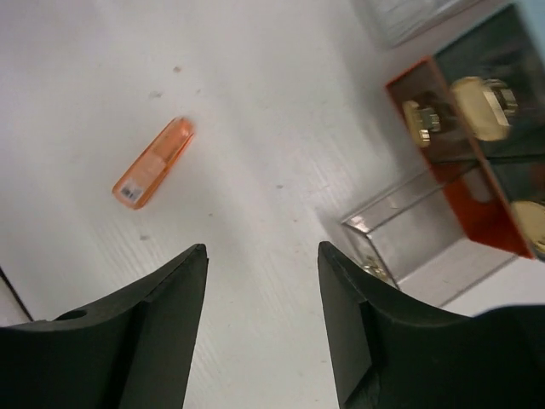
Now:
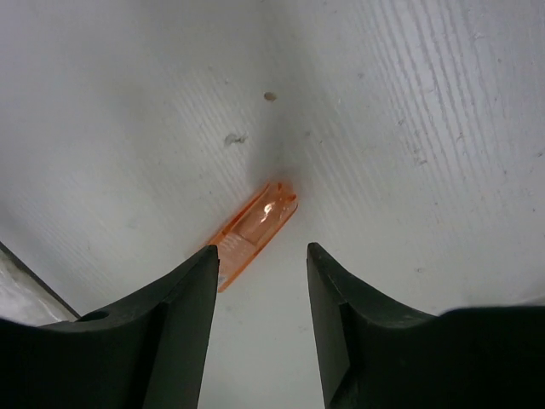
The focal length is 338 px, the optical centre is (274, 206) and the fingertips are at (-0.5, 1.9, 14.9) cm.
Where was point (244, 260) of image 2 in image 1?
[157, 176]
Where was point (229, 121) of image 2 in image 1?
[150, 83]
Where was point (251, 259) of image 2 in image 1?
[162, 178]
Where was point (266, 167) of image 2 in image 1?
[173, 113]
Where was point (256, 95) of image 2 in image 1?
[168, 68]
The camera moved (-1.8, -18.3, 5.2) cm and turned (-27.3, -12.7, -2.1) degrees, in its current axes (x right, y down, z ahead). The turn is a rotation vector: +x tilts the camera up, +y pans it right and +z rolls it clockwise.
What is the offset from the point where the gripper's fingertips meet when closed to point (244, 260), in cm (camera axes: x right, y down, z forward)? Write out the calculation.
Same point in image 1: (157, 176)
Lens distortion: small
Without the rotation = (157, 176) rotated by (27.3, 12.7, 2.1) degrees = (229, -5)
Parallax in y = -5 - 260 = -265 px
Pixels from centre = -5 - 206 = -211 px
Depth = (focal length · move down - pixels from centre · move ahead) / parallax = (338 · (-18.3) - (-211) · 5.2) / (-265) = (-6185.4 - (-1097.2)) / (-265) = -5088.2 / (-265) = 19.2 cm
Right of the camera = (x - centre x) · depth / focal length = (244 - 274) · 19.2 / 338 = -1.7 cm
Down from the camera = (y - centre y) · depth / focal length = (260 - 206) · 19.2 / 338 = 3.1 cm
Offset = (right, down, depth) - fingertips = (-1.7, 3.1, 19.2) - (-0.5, 1.9, 14.9) = (-1.2, 1.2, 4.3) cm
Between the fingers? no
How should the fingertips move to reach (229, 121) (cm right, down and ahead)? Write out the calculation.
Same point in image 1: (150, 83)
Lens distortion: small
Without the rotation = (150, 83) rotated by (27.3, 12.7, 2.1) degrees = (211, -147)
Parallax in y = -147 - 121 = -268 px
Pixels from centre = -147 - 206 = -353 px
Depth = (focal length · move down - pixels from centre · move ahead) / parallax = (338 · (-18.3) - (-353) · 5.2) / (-268) = (-6185.4 - (-1835.6)) / (-268) = -4349.8 / (-268) = 16.2 cm
Right of the camera = (x - centre x) · depth / focal length = (229 - 274) · 16.2 / 338 = -2.2 cm
Down from the camera = (y - centre y) · depth / focal length = (121 - 206) · 16.2 / 338 = -4.1 cm
Offset = (right, down, depth) - fingertips = (-2.2, -4.1, 16.2) - (-0.5, 1.9, 14.9) = (-1.7, -6.0, 1.3) cm
Between the fingers? no
